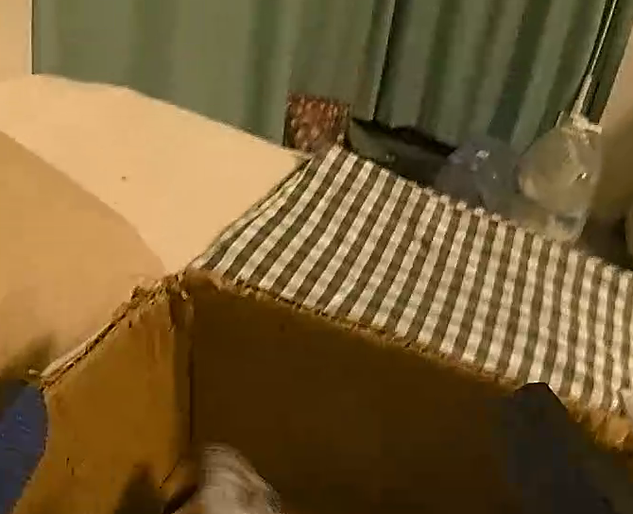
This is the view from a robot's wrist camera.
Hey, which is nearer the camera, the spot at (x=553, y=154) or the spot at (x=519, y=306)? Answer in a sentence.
Comparing the spot at (x=553, y=154) with the spot at (x=519, y=306), the nearer to the camera is the spot at (x=519, y=306).
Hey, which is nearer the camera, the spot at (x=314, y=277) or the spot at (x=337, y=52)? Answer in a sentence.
Comparing the spot at (x=314, y=277) with the spot at (x=337, y=52), the nearer to the camera is the spot at (x=314, y=277).
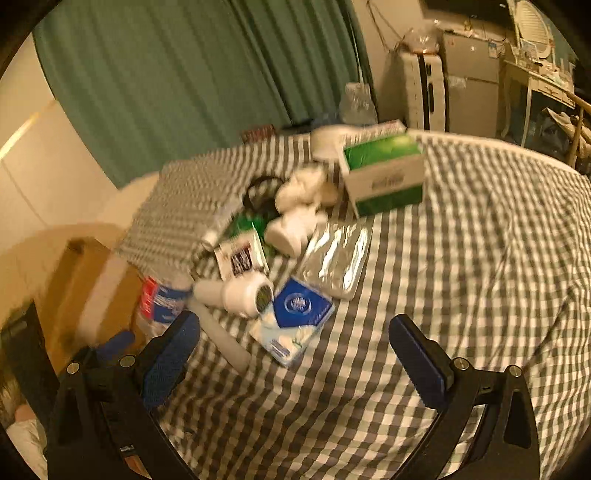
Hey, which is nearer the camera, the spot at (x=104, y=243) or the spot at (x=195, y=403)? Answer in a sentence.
Comparing the spot at (x=104, y=243) with the spot at (x=195, y=403), the nearer to the camera is the spot at (x=195, y=403).
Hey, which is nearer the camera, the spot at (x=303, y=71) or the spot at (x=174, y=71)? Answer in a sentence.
Comparing the spot at (x=303, y=71) with the spot at (x=174, y=71), the nearer to the camera is the spot at (x=174, y=71).
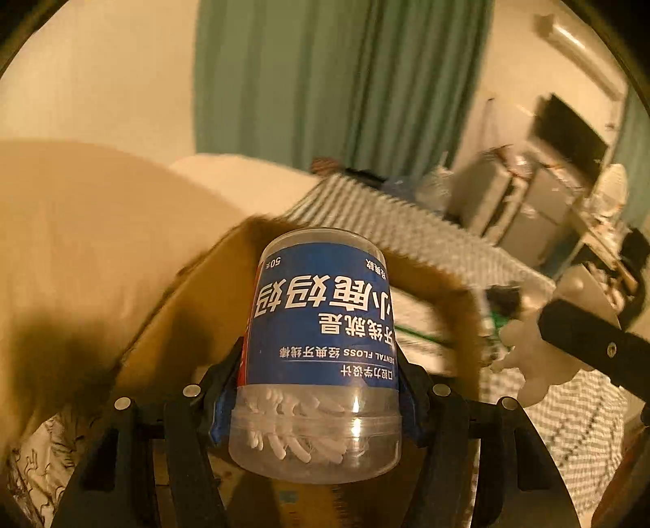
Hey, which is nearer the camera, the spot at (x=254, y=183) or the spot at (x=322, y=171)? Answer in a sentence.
Comparing the spot at (x=254, y=183) with the spot at (x=322, y=171), the nearer to the camera is the spot at (x=254, y=183).
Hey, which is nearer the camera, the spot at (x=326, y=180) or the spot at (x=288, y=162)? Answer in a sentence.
Comparing the spot at (x=326, y=180) with the spot at (x=288, y=162), the nearer to the camera is the spot at (x=326, y=180).
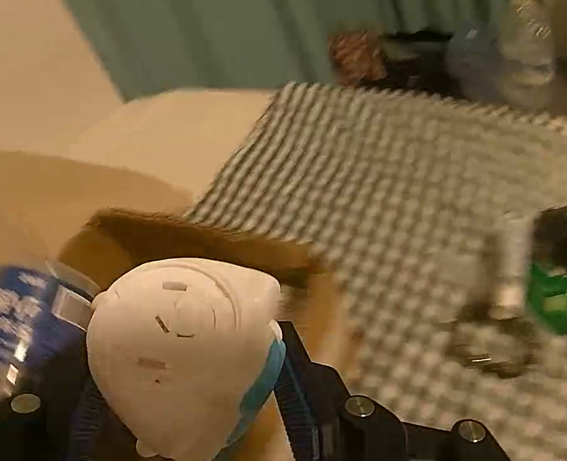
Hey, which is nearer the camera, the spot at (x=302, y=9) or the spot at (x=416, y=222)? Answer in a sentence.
Comparing the spot at (x=302, y=9) with the spot at (x=416, y=222), the nearer to the camera is the spot at (x=416, y=222).
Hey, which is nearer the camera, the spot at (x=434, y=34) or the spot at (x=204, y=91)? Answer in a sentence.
Comparing the spot at (x=434, y=34) with the spot at (x=204, y=91), the nearer to the camera is the spot at (x=204, y=91).
